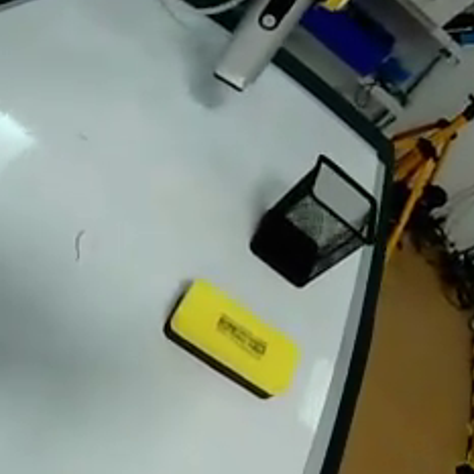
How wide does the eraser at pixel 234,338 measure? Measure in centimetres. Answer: Just about 5.4 centimetres.
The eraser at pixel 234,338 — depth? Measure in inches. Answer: It's about 13.2 inches away.
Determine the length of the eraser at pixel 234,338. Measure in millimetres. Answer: 114 millimetres end to end.
